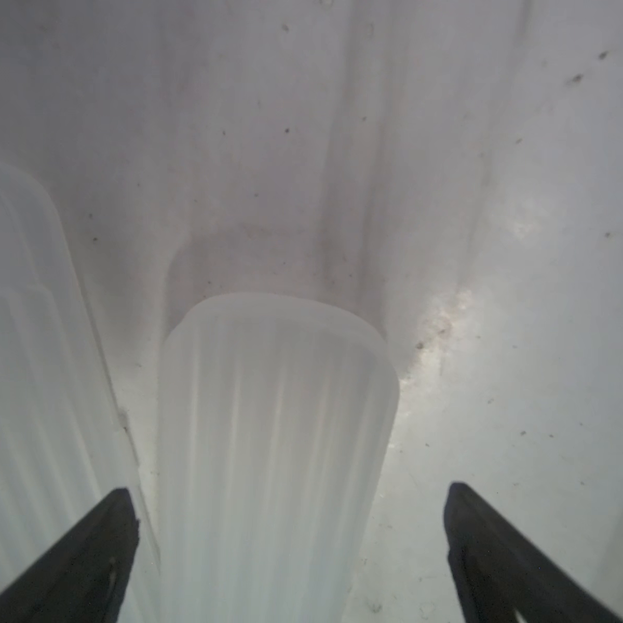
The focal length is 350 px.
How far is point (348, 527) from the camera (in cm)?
15.0
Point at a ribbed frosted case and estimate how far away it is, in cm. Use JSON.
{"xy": [280, 383], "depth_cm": 13.0}
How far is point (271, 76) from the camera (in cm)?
9.8
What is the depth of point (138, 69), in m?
0.10
